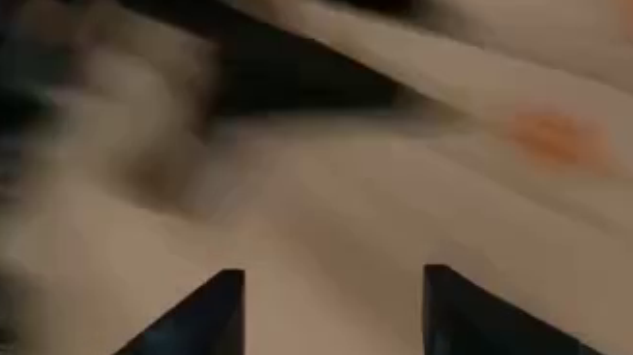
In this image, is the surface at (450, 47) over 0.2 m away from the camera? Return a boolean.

True

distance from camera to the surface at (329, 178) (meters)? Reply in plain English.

The depth of the surface at (329, 178) is 0.370 m.

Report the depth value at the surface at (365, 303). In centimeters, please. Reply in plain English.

Looking through the camera, the surface at (365, 303) is about 31.4 cm away.

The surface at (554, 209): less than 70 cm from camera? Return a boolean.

True

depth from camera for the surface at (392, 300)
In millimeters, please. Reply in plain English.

The z-distance from the camera to the surface at (392, 300) is 306 mm.

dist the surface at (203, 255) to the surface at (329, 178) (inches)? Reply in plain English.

A straight line from the surface at (203, 255) to the surface at (329, 178) would be 4.1 in long.

